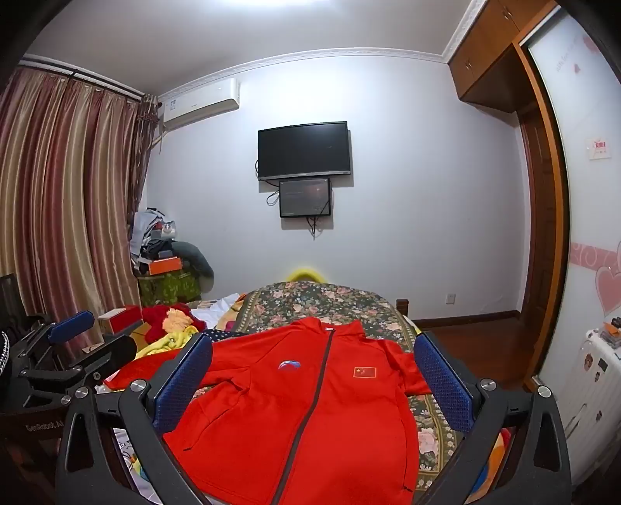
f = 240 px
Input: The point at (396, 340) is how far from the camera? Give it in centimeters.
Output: 76.2 centimeters
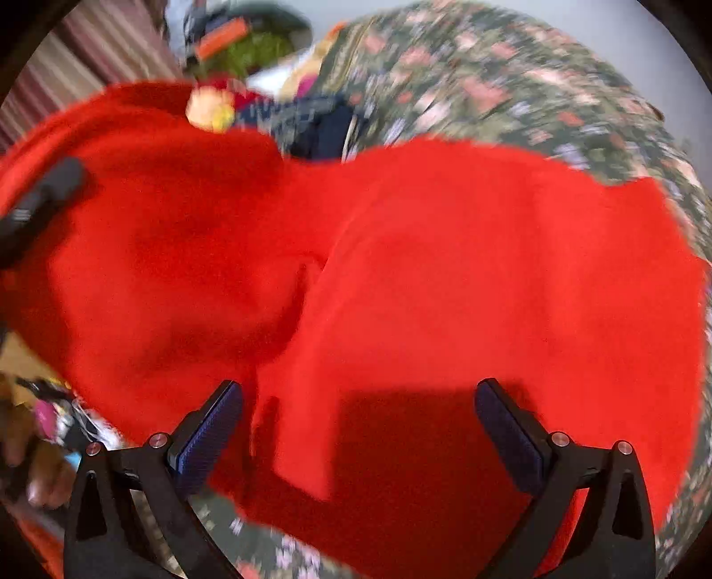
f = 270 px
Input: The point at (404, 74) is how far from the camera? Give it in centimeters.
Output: 28.9 centimeters
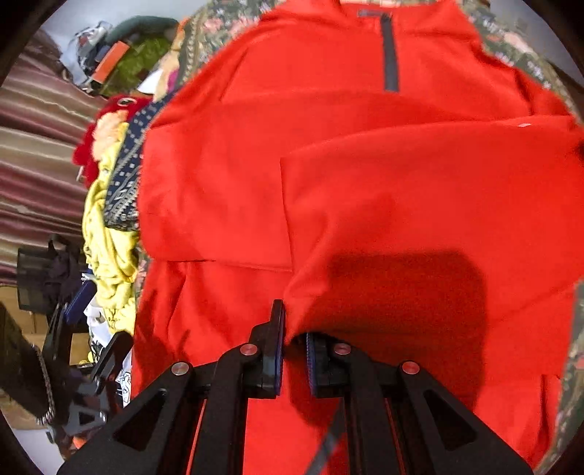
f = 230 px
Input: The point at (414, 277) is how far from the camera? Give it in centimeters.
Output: 11.9 centimeters
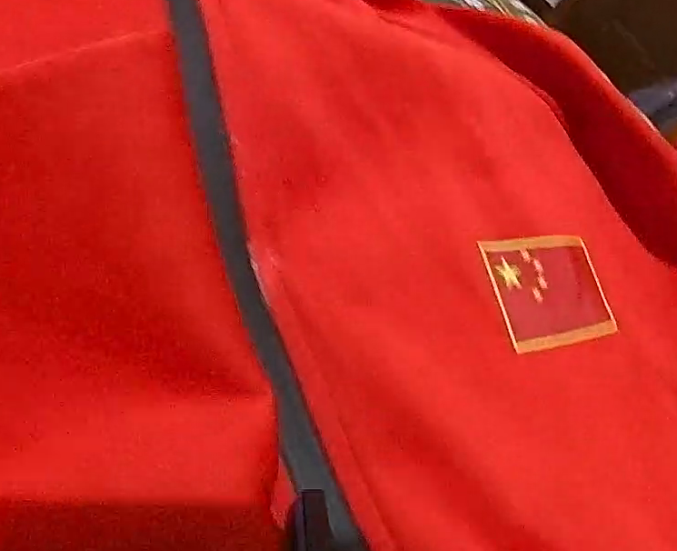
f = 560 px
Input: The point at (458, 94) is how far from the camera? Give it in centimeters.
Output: 21.4 centimeters
